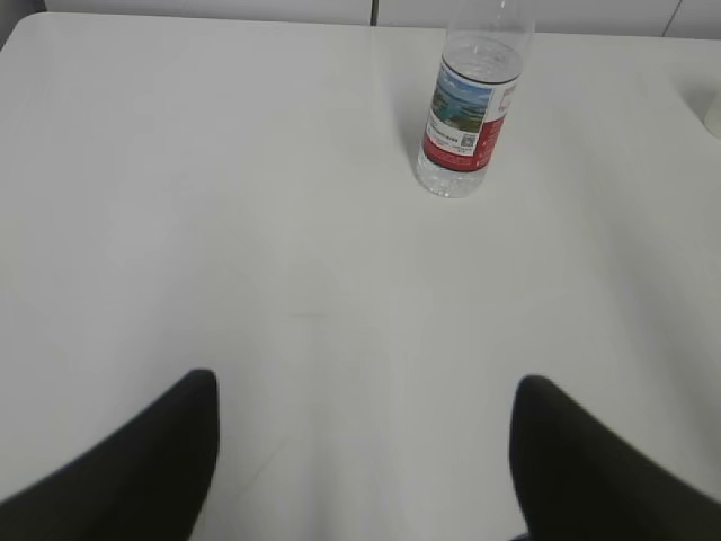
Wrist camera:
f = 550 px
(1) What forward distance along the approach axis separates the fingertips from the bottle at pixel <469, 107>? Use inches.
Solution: 12.9
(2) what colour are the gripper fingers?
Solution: Black
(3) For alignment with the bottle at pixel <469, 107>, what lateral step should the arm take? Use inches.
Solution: 3.0 to the right
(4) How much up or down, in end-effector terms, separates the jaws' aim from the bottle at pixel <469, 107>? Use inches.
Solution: 1.1 up
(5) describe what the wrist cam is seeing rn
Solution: A clear plastic bottle with a printed label stands near the far edge of a mostly empty, light-coloured tabletop. Two dark, blurry gripper fingers show at the bottom corners, and part of a pale object is cut off at the right edge.
